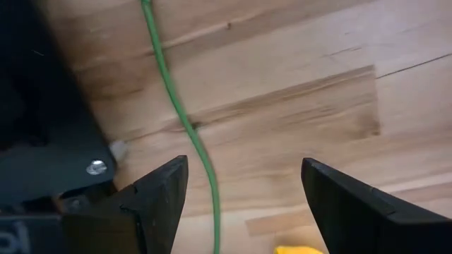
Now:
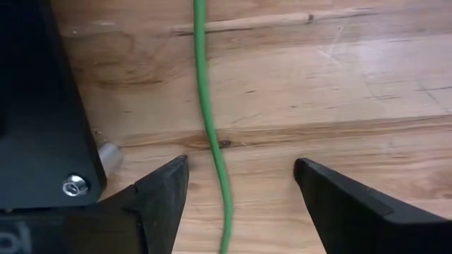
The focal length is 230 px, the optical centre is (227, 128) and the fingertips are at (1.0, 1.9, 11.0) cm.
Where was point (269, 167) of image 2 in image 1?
[234, 136]
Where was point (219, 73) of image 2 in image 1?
[179, 74]
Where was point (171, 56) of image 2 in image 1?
[145, 70]
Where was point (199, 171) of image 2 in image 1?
[182, 149]
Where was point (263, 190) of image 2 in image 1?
[234, 155]
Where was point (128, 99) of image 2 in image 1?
[123, 105]
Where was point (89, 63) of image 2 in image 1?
[93, 87]
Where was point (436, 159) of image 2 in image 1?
[353, 106]
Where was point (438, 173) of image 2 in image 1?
[360, 117]
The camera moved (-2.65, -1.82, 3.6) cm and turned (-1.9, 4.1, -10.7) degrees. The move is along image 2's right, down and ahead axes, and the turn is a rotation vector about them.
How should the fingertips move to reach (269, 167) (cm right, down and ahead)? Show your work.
Same point in image 1: (234, 136)
Lens distortion: small
Without the rotation = (234, 136) rotated by (1.9, -4.1, 10.7) degrees = (217, 128)
Parallax in x = 217 - 269 = -52 px
Pixels from centre = 217 - 227 = -10 px
Depth = (focal length * move right - pixels from centre * move ahead) / parallax = (230 * (-2.65) - (-10) * 3.6) / (-52) = (-609.5 - (-36)) / (-52) = -573.5 / (-52) = 11.0 cm
Right of the camera = (x - centre x) * depth / focal length = (269 - 227) * 11.0 / 230 = 2.0 cm
Down from the camera = (y - centre y) * depth / focal length = (167 - 128) * 11.0 / 230 = 1.9 cm
From the fingertips = (right, down, depth) - fingertips = (2.0, 1.9, 11.0) - (1.0, 1.9, 11.0) = (1.0, 0.0, 0.0) cm
Between the fingers? yes
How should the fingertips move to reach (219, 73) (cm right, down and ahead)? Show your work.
Same point in image 1: (179, 74)
Lens distortion: small
Without the rotation = (179, 74) rotated by (1.9, -4.1, 10.7) degrees = (173, 55)
Parallax in x = 173 - 219 = -46 px
Pixels from centre = 173 - 227 = -54 px
Depth = (focal length * move right - pixels from centre * move ahead) / parallax = (230 * (-2.65) - (-54) * 3.6) / (-46) = (-609.5 - (-194.4)) / (-46) = -415.1 / (-46) = 9.0 cm
Right of the camera = (x - centre x) * depth / focal length = (219 - 227) * 9.0 / 230 = -0.3 cm
Down from the camera = (y - centre y) * depth / focal length = (73 - 128) * 9.0 / 230 = -2.2 cm
From the fingertips = (right, down, depth) - fingertips = (-0.3, -2.2, 9.0) - (1.0, 1.9, 11.0) = (-1.3, -4.1, -2.0) cm
Between the fingers? no
